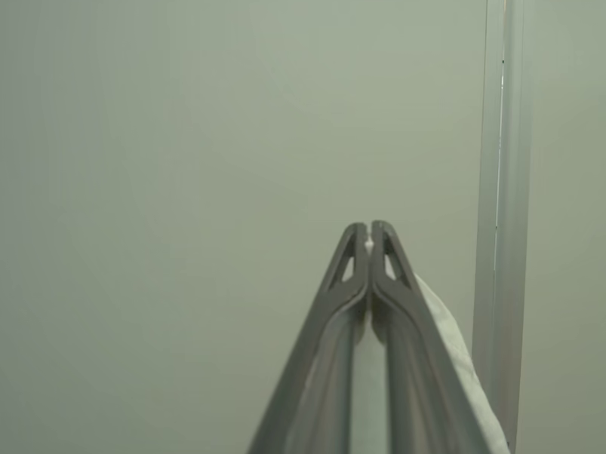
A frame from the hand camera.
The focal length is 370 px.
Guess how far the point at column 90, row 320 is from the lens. It's about 40.3 centimetres away.
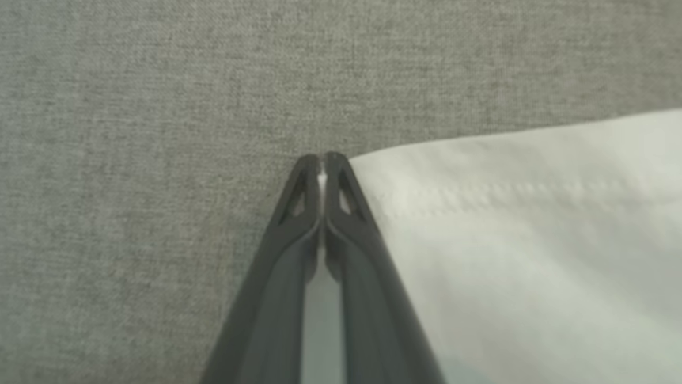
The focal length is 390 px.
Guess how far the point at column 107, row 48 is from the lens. It's about 10.3 centimetres away.
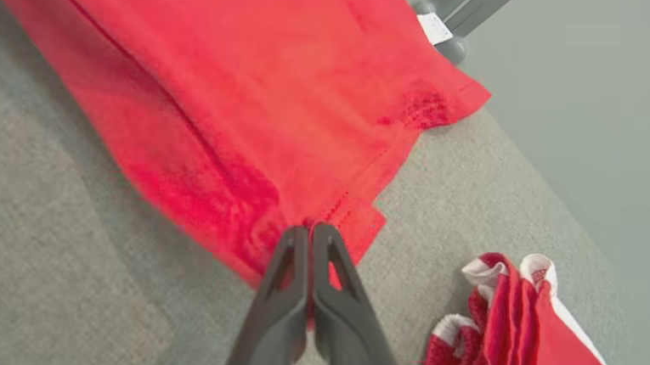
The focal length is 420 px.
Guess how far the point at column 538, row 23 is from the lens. It's about 55.3 centimetres away.
